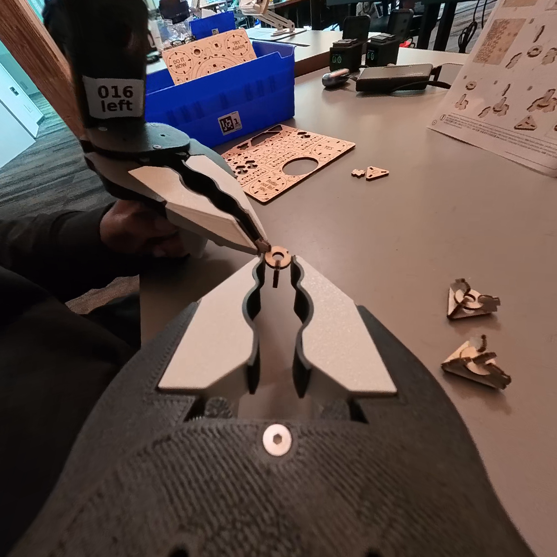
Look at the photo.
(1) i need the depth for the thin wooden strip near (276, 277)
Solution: 147 millimeters
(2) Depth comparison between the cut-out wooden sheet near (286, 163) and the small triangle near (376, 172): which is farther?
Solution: the cut-out wooden sheet
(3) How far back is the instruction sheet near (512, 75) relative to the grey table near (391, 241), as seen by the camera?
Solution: 35 millimeters
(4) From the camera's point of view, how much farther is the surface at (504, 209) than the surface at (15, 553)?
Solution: 189 millimeters
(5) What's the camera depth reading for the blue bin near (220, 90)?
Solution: 387 millimeters
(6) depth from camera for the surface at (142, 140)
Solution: 177 millimeters
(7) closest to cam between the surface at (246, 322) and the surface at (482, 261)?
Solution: the surface at (246, 322)
